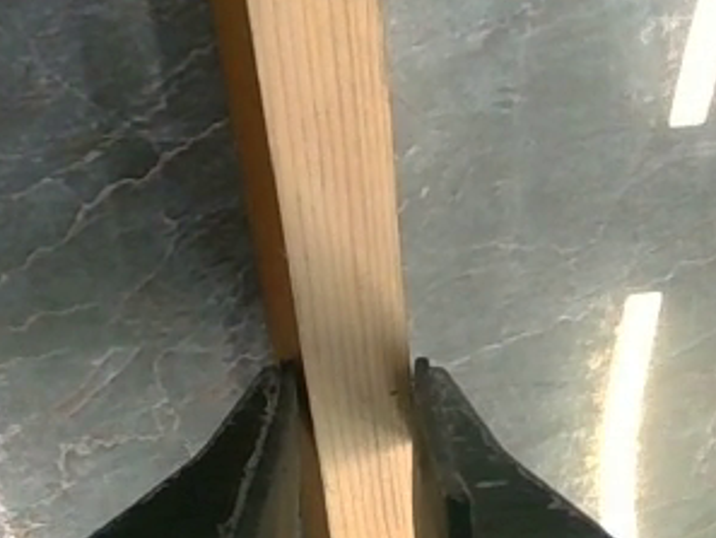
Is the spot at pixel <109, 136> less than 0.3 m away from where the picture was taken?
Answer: yes
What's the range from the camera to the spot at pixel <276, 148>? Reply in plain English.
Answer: Somewhere near 0.118 m.
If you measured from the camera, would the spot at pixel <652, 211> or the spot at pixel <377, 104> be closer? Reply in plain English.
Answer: Looks like the spot at pixel <377, 104>.
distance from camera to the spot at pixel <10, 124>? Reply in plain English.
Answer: The camera is 0.126 m from the spot at pixel <10, 124>.
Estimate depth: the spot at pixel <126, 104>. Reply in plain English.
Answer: 0.130 m, roughly.
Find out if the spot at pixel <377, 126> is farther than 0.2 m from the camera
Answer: no
